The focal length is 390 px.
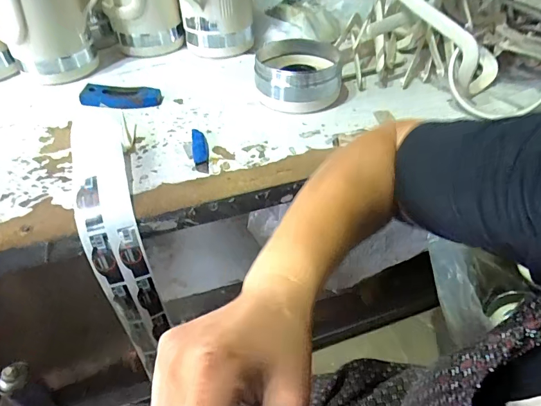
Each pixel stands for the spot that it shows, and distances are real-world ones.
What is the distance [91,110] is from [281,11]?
1.696 ft

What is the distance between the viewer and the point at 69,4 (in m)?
0.753

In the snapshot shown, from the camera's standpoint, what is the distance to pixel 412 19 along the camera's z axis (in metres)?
0.767

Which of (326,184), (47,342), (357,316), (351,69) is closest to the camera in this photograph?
(326,184)

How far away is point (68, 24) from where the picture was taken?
766 mm

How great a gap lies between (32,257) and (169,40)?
594 mm

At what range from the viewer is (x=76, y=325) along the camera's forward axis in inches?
46.76

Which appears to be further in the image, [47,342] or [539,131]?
[47,342]

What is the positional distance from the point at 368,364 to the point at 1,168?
1.941 ft

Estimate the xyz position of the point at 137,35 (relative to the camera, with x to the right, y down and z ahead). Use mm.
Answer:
(-289, -365, 856)

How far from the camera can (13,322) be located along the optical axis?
1.096 meters

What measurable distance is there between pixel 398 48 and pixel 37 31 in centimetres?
73.2

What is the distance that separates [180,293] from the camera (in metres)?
0.994

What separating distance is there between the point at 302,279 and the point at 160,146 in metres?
0.439

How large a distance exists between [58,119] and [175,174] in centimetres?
28.6

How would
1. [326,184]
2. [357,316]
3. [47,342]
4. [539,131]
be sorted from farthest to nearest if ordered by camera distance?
[47,342] > [357,316] > [326,184] > [539,131]

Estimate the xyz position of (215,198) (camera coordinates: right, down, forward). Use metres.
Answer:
(-0.076, -0.007, 0.543)

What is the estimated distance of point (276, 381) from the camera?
7.99 inches

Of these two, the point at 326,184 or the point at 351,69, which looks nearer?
the point at 326,184

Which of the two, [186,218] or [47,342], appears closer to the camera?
[186,218]

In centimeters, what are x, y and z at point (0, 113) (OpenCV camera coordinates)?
(-49.0, -16.3, 71.5)

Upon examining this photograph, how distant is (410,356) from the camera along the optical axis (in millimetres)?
972

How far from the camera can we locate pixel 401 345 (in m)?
0.974
